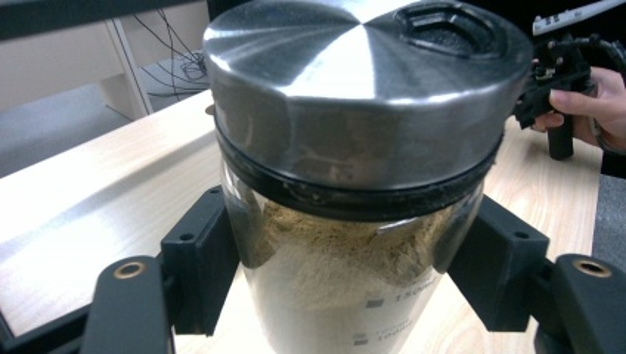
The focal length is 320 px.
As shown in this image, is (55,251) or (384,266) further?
(55,251)

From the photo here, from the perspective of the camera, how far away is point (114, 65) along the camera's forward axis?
145.4cm

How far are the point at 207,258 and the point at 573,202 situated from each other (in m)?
0.461

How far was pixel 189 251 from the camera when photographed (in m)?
0.069

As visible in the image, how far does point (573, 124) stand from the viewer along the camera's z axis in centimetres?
41.8

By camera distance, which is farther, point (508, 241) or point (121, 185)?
point (121, 185)

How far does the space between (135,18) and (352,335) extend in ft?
5.766

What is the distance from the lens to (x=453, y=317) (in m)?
0.278

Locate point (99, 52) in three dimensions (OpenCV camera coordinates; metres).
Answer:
(-0.938, -0.551, 1.396)

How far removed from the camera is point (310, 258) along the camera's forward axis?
6.4 cm

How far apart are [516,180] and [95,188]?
569 millimetres

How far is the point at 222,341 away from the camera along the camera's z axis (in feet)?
0.872

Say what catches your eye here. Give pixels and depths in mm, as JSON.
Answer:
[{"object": "lid", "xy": [355, 89], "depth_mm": 45}]

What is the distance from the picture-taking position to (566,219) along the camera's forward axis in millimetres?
364

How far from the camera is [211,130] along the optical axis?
555mm

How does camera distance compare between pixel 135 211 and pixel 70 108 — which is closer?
pixel 135 211

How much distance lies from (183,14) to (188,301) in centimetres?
183.8

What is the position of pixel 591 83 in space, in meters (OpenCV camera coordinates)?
(0.321, -0.109, 0.367)
